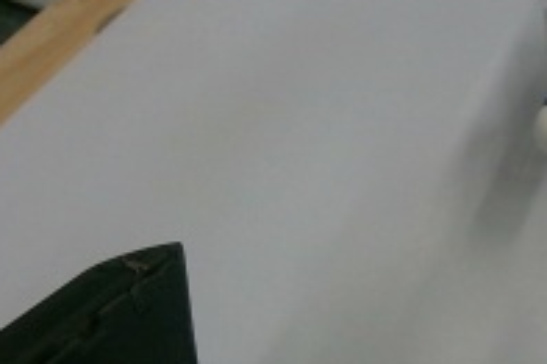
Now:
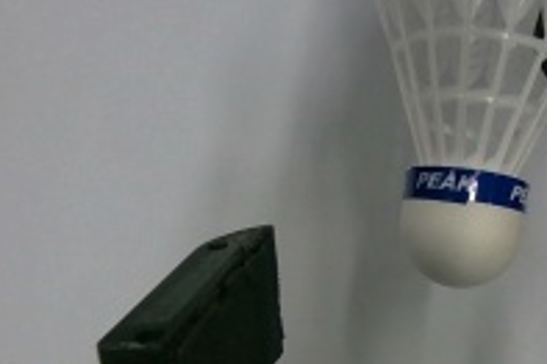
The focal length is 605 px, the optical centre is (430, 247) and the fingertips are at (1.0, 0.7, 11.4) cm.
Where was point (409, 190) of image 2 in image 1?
[546, 102]
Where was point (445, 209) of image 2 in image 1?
out of view
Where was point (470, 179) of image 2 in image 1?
out of view
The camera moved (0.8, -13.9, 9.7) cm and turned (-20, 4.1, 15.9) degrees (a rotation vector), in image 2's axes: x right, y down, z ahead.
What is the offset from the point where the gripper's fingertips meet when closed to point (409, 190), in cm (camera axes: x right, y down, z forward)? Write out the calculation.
Match in image 1: (546, 102)
Lens distortion: small
Corrected for the turn = (546, 102) rotated by (20, -4.1, -15.9) degrees = (434, -174)
Shift in y = -174 − 190 = -364 px
Pixels from centre = -174 − 247 = -421 px
Depth = (focal length × move down − pixels from centre × move ahead) ÷ shift = (605 × (-13.9) − (-421) × 9.7) ÷ (-364) = (-8409.5 − (-4083.7)) ÷ (-364) = -4325.8 ÷ (-364) = 11.9 cm
Right of the camera = (x − centre x) × depth ÷ focal length = (409 − 430) × 11.9 ÷ 605 = -0.4 cm
Down from the camera = (y − centre y) × depth ÷ focal length = (190 − 247) × 11.9 ÷ 605 = -1.1 cm
Offset = (right, down, depth) − fingertips = (-0.4, -1.1, 11.9) − (1.0, 0.7, 11.4) = (-1.4, -1.8, 0.5) cm
If I closed now, would that point be between the fingertips? maybe
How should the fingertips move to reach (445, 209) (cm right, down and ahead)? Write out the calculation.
Match in image 1: out of view, so can't triangulate
Estimated depth ≈ 10.6 cm
Right of the camera = (x − centre x) × depth ÷ focal length = (445 − 430) × 10.6 ÷ 605 = 0.3 cm
Down from the camera = (y − centre y) × depth ÷ focal length = (209 − 247) × 10.6 ÷ 605 = -0.7 cm
Offset = (right, down, depth) − fingertips = (0.3, -0.7, 10.6) − (1.0, 0.7, 11.4) = (-0.7, -1.4, -0.8) cm
If I closed now, would that point be between the fingertips? maybe
